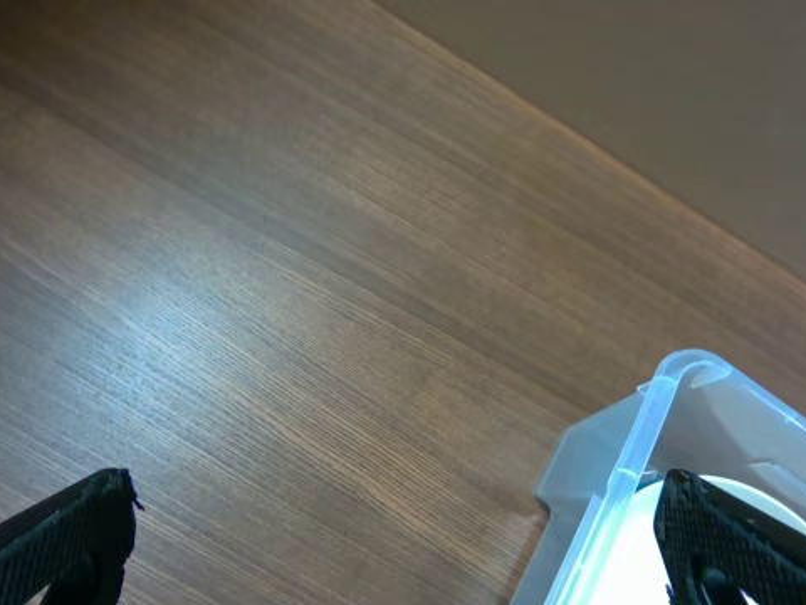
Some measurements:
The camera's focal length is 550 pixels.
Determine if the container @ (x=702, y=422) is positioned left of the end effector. no
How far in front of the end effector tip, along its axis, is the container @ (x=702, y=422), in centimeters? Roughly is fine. approximately 19 centimeters
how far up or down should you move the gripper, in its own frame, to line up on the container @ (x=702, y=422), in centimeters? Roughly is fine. 14 centimeters down
